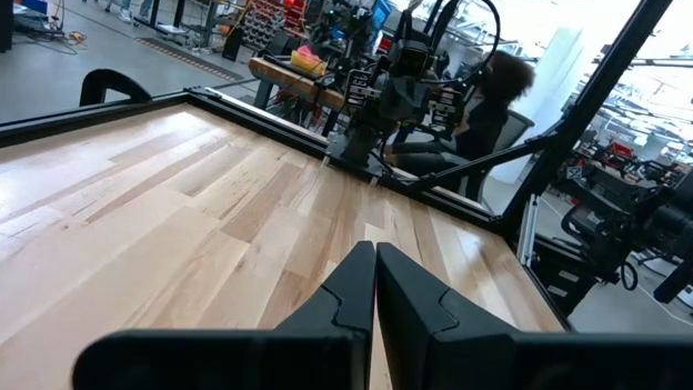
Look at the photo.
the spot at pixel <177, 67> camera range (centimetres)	392
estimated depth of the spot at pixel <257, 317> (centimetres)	30
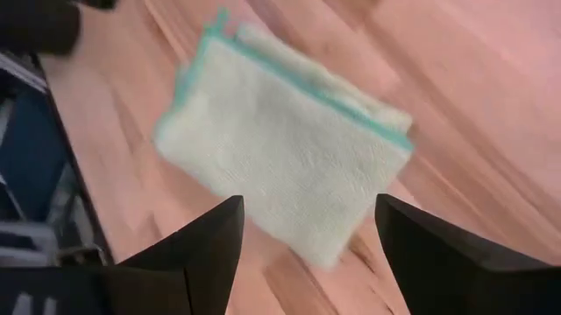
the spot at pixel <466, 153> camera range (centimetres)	17
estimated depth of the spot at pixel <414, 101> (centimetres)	18
